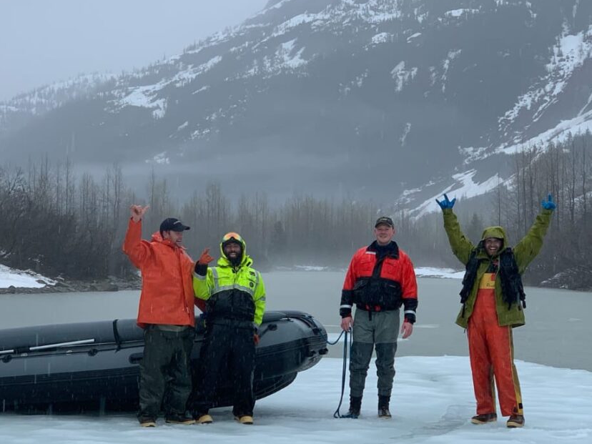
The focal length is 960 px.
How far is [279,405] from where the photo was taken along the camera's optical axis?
980 cm

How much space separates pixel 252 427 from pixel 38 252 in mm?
47612

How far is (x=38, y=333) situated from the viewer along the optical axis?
8.91 meters

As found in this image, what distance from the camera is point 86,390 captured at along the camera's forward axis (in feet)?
28.4

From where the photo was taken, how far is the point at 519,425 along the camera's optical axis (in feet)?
26.3

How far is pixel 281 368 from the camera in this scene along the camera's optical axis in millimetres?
8919

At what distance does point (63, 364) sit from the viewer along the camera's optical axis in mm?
8687

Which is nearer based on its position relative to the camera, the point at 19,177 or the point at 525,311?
the point at 525,311

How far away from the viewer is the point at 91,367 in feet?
28.3

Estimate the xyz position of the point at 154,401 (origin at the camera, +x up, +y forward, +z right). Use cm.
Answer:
(-153, 815, -120)

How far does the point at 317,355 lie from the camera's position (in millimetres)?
9194

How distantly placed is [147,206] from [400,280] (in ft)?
7.46

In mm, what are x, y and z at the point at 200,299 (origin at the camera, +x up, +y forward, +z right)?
(-670, 8338, -829)

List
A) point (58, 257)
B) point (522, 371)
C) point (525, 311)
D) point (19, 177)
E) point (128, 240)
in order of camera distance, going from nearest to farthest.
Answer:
point (128, 240)
point (522, 371)
point (525, 311)
point (58, 257)
point (19, 177)

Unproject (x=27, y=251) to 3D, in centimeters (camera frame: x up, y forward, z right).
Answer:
(-162, 5269, -1478)

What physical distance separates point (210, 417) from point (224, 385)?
1.05ft

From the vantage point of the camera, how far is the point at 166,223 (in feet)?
26.5

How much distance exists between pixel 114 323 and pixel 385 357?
2.50m

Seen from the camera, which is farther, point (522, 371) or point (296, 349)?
point (522, 371)

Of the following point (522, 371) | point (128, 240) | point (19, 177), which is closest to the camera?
point (128, 240)

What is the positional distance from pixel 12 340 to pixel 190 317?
1918 mm

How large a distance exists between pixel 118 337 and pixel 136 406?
717 mm

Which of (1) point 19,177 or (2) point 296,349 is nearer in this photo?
(2) point 296,349
